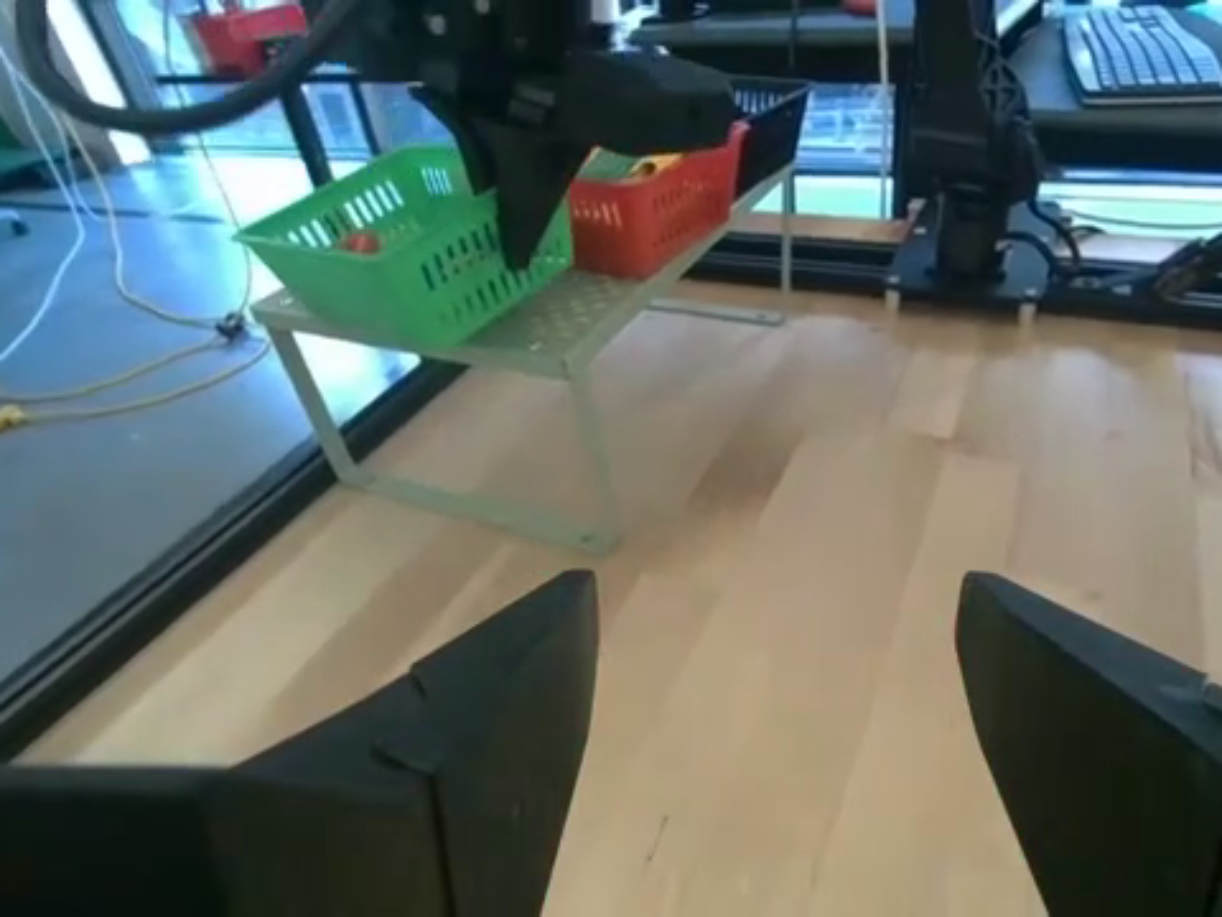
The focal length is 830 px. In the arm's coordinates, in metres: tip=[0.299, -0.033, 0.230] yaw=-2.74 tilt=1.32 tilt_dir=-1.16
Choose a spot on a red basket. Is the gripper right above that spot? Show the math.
Red basket: pixel (640, 210)
Going straight down, the gripper lands: below the image
Error right in the image ≈ -0.044 m
Error up in the image ≈ 0.350 m
Image right, in the arm's axes = (cos(yaw), sin(yaw)) = (cos(-2.74), sin(-2.74)) = (-0.920, -0.391)
Image up, in the arm's axes = (-sin(yaw), cos(yaw)) = (0.391, -0.920)
Move = error right * image right + error up * image up = -0.044 * (-0.920, -0.391) + 0.350 * (0.391, -0.920) = (0.177, -0.305) m
New position = tip + move = (0.299, -0.033) + (0.177, -0.305) = (0.476, -0.338) m
Distance to move = sqrt(0.177^2 + (-0.305)^2) = 0.353 m
Lined up (within 0.02 m)? 0.353 >= 0.02, so no
